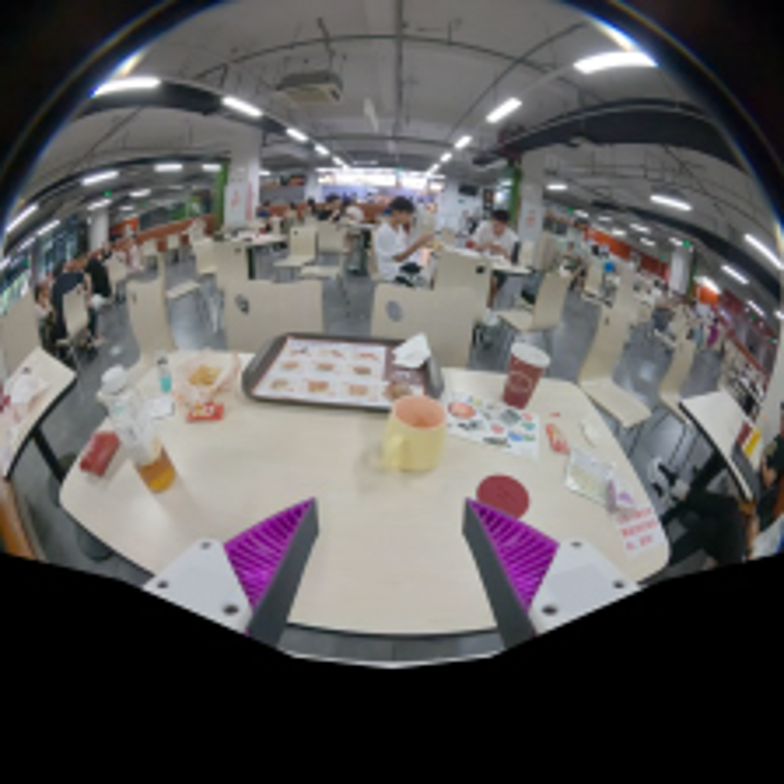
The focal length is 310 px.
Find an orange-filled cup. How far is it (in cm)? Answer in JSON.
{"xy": [418, 435], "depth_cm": 43.1}
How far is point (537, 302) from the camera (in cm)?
181.1
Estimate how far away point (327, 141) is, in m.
5.499
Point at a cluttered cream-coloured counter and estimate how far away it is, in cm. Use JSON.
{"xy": [351, 474], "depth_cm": 46.1}
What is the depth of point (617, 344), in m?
1.393
